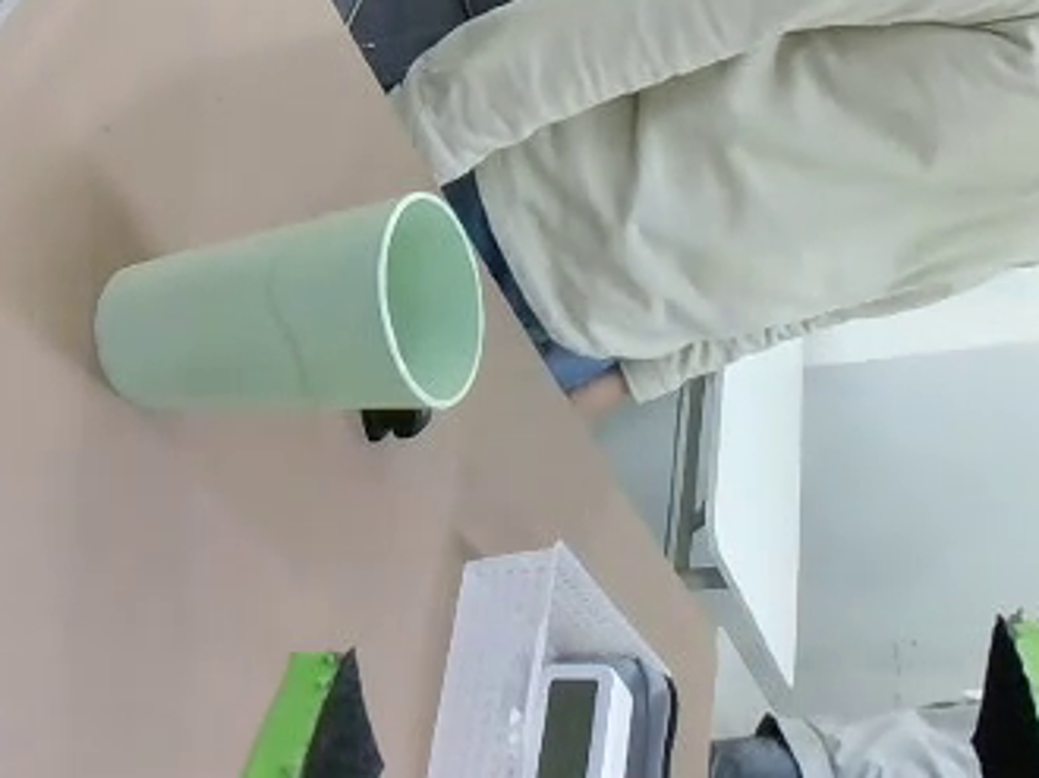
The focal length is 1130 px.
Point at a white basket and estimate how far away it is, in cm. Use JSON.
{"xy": [530, 606], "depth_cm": 76.8}
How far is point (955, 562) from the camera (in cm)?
318.7
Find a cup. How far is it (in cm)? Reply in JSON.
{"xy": [354, 307], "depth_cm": 42.0}
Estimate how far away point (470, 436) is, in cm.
84.0
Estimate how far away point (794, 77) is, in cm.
90.6
